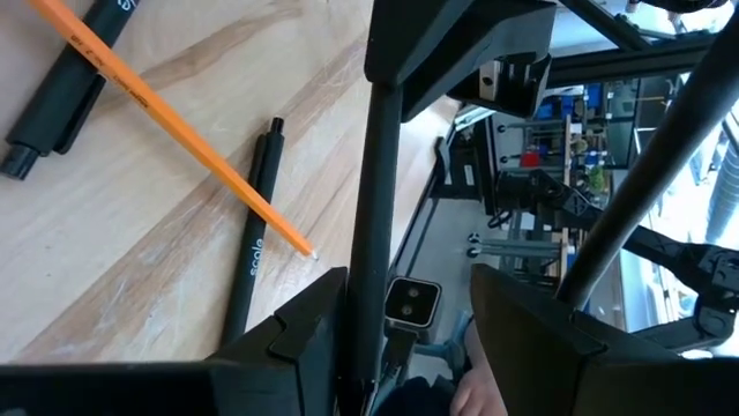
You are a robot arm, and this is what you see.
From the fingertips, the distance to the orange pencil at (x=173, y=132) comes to 0.102 m.
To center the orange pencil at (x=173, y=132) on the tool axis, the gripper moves 0.085 m left and 0.036 m up.
